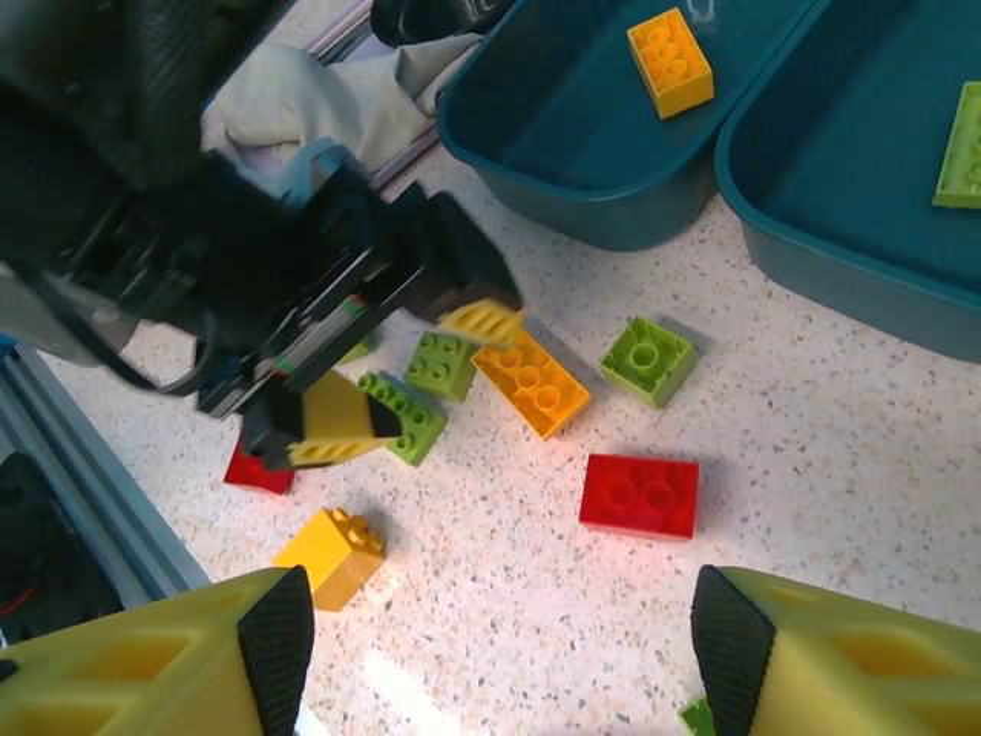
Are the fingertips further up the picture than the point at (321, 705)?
yes
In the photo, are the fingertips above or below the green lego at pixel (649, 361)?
below
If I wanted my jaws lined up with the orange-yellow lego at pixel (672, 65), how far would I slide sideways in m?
0.101 to the right
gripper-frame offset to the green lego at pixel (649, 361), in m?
0.073 to the right / 0.049 down / 0.193 forward
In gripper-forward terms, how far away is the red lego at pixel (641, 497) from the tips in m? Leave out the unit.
0.137
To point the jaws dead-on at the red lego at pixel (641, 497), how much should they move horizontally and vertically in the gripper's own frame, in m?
0.061 to the right / 0.087 down
